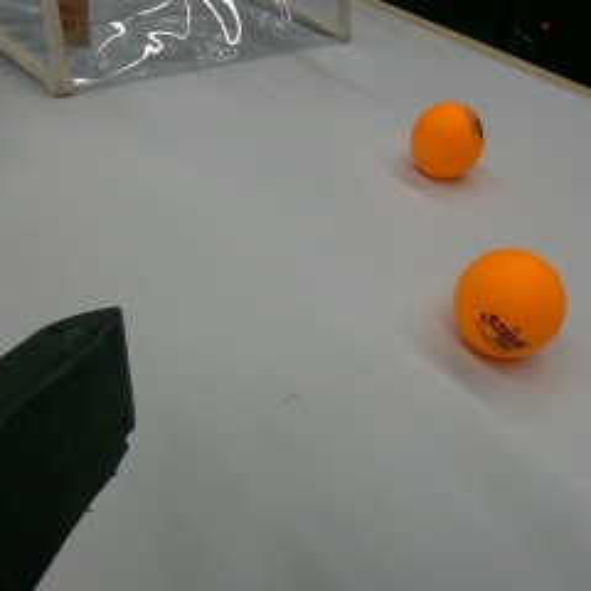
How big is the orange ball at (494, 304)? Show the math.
Real size ~ 3.8 cm
Opposite edges: (454, 304), (565, 304)
Apparent size = 565 - 454 = 111 px
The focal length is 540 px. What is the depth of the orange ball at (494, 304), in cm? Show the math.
Depth = focal length * real size / apparent size = 540 * 3.8 / 111 = 18.5 cm
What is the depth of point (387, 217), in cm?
26.4
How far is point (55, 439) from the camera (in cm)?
6.6
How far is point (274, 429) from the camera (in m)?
0.17
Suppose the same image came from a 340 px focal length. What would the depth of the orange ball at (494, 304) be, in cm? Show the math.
Depth = focal length * real size / apparent size = 340 * 3.8 / 111 = 11.6 cm
